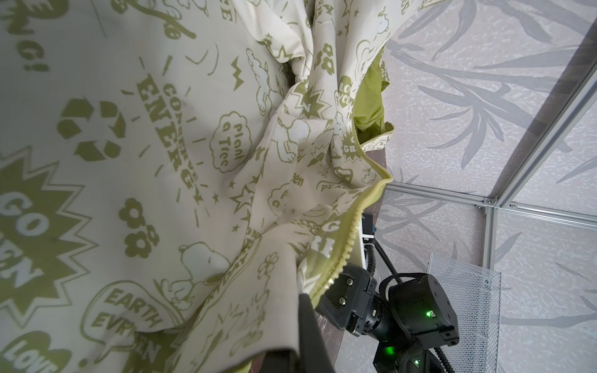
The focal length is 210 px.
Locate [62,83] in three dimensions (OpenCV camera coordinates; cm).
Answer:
(-8.8, -3.6, 7.8)

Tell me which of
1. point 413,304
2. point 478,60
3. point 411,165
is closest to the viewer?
point 413,304

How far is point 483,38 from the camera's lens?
0.429 metres

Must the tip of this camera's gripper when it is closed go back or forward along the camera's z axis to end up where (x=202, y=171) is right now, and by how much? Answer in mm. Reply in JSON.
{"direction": "forward", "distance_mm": 37}

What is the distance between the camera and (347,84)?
214 mm

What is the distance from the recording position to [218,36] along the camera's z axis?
0.438 ft

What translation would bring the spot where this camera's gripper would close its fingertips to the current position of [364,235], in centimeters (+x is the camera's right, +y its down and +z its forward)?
(9.5, 1.5, 20.1)

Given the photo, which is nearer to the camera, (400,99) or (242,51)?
(242,51)

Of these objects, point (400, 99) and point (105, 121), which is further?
point (400, 99)

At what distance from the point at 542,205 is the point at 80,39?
1107mm

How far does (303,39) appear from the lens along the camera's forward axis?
0.590 feet

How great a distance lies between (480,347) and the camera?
1.996 feet

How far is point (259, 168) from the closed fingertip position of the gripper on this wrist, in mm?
91

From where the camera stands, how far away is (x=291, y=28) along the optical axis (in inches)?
6.71

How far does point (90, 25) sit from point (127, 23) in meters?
0.016

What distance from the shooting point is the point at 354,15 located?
20.4cm

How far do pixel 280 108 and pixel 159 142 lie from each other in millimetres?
98

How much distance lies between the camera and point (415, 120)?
25.63 inches

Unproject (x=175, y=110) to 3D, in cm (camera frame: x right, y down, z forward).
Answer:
(-6.6, -3.8, 11.3)

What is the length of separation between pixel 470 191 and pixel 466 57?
527 mm

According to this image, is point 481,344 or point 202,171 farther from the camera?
point 481,344

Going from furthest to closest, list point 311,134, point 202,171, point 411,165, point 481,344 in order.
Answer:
point 411,165
point 481,344
point 311,134
point 202,171

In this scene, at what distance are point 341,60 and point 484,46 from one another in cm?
44.5

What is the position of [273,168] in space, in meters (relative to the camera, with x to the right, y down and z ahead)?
(-0.019, -0.012, 0.164)

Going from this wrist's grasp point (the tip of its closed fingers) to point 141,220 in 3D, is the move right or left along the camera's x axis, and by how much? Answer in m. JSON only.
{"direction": "left", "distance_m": 0.075}

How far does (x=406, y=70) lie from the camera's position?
542 millimetres

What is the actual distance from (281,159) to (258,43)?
88mm
